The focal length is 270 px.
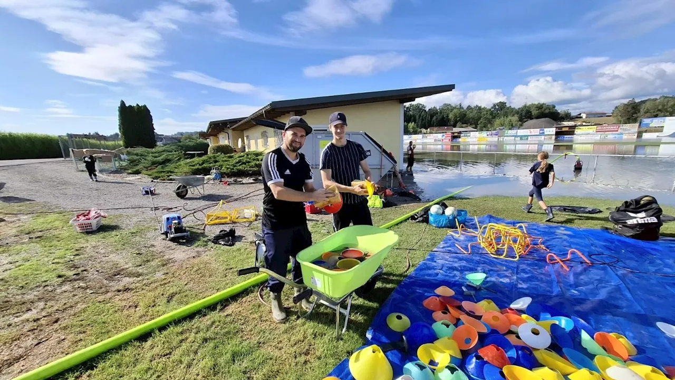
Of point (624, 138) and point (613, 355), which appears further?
point (624, 138)

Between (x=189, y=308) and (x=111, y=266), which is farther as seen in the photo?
(x=111, y=266)

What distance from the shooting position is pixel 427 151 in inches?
1039

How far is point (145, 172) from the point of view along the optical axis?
13.6 m

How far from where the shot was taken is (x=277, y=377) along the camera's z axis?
1.94m

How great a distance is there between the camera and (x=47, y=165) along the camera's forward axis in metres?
17.5

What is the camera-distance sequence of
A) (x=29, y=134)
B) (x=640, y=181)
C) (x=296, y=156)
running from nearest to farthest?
1. (x=296, y=156)
2. (x=640, y=181)
3. (x=29, y=134)

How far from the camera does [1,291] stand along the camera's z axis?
9.79ft

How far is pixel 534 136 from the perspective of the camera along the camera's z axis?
139 feet

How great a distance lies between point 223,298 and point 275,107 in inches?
346

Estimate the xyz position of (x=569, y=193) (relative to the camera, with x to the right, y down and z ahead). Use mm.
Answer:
(7285, 108, 8383)

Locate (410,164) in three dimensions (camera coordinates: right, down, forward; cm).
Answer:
(387, -136, 1415)

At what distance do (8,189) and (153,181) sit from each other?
4384 millimetres

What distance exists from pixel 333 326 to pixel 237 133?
24.2 meters

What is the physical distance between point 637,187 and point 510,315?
10.3 m

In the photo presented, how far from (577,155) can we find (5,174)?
24469mm

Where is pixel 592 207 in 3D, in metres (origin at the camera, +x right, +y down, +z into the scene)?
(6.12, 0.42, 6.40)

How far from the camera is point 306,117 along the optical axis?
11.7 metres

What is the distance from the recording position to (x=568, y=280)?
3184mm

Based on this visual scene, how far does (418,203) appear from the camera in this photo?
727 cm

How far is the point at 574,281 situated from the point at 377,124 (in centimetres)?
1012

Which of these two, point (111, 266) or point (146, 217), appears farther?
point (146, 217)

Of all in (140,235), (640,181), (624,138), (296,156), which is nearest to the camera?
(296,156)
